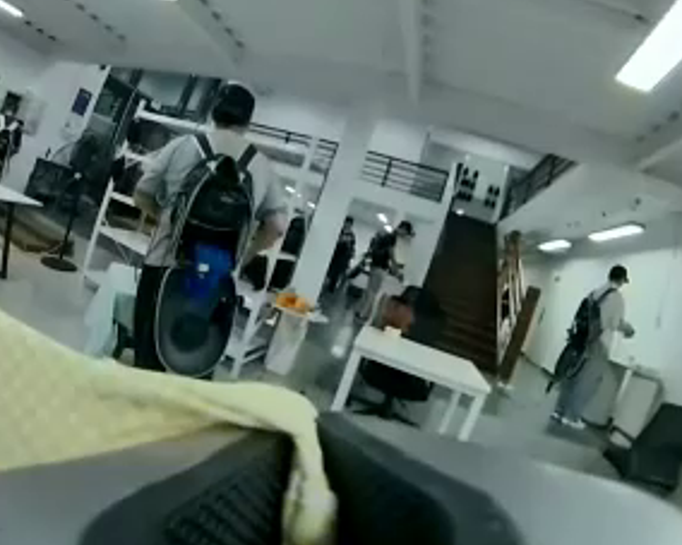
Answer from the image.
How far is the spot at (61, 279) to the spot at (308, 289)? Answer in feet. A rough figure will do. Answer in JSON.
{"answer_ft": 8}
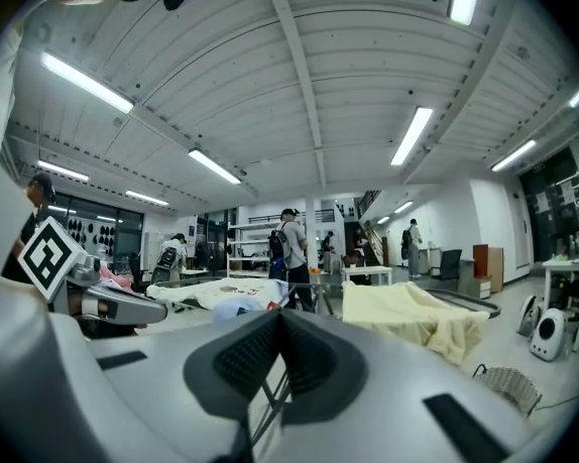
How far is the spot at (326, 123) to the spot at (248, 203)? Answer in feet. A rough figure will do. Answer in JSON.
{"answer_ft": 10}
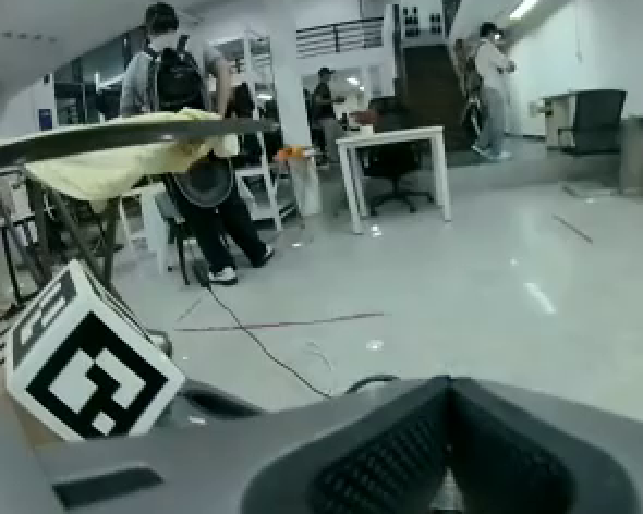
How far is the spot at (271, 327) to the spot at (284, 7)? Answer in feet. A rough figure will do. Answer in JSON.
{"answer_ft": 11}
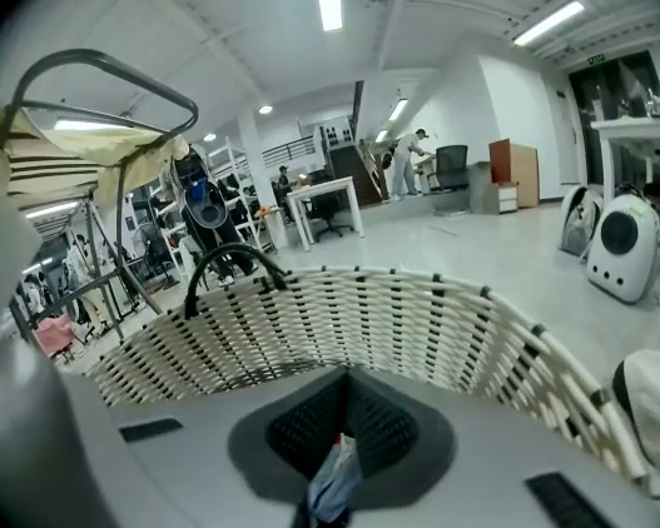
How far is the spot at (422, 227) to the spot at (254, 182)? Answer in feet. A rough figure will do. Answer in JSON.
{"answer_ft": 9}
